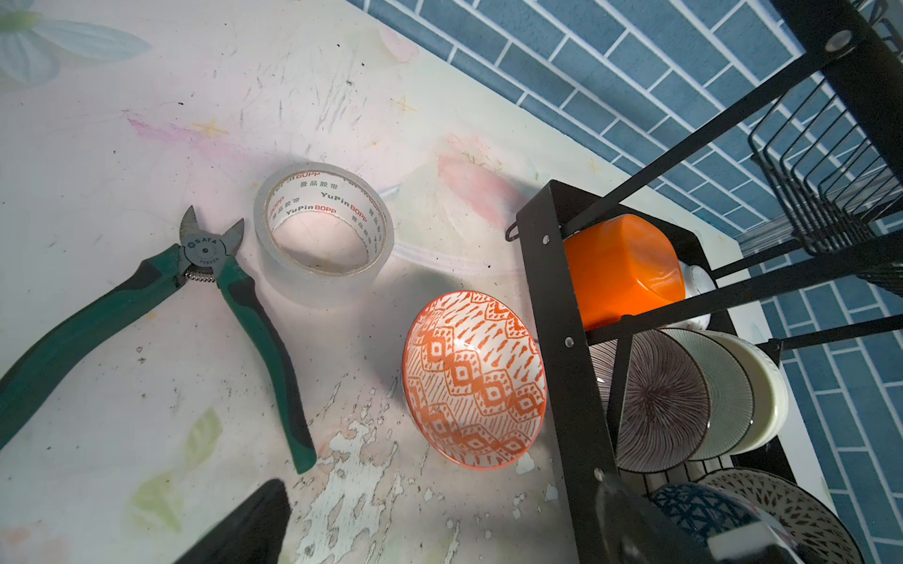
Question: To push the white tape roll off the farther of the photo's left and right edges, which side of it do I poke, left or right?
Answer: Left.

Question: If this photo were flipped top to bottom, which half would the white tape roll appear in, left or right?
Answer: Left.

